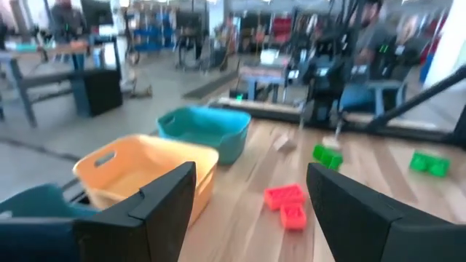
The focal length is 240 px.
- How far do I need to slide sideways to line up with the small red block @ (x=293, y=217)?
- 80 millimeters right
- Find the gripper-frame vertical offset from the pointing axis to the small red block @ (x=293, y=217).
- 191 millimeters down
- find the forward offset of the small red block @ (x=293, y=217) from the fingertips along the approach axis
- around 200 millimeters
